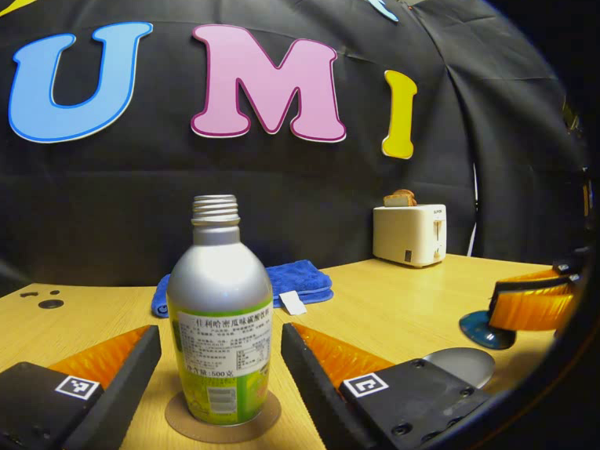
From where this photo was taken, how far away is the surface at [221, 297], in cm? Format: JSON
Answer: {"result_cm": 11}
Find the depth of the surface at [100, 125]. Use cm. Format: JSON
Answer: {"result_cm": 29}
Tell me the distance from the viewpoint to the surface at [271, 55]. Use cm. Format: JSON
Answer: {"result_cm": 42}
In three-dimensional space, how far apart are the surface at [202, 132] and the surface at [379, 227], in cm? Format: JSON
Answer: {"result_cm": 55}
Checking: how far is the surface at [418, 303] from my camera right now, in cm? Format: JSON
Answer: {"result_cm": 38}
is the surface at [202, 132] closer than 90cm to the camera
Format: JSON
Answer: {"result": true}
